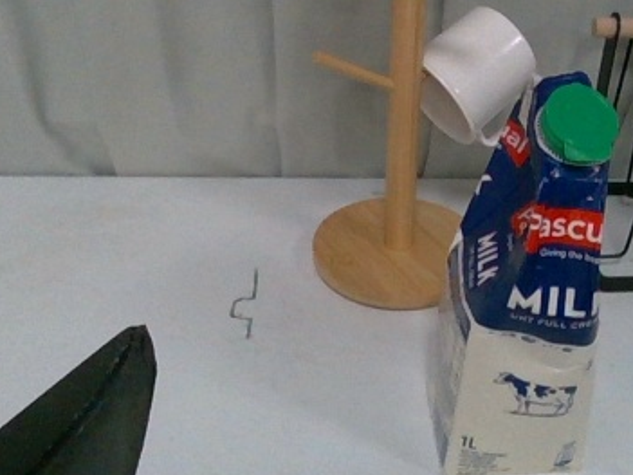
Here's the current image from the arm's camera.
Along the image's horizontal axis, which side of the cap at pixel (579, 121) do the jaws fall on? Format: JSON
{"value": "left"}

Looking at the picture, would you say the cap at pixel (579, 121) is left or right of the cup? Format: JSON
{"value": "right"}

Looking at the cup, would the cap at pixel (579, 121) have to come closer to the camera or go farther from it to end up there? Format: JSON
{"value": "farther"}

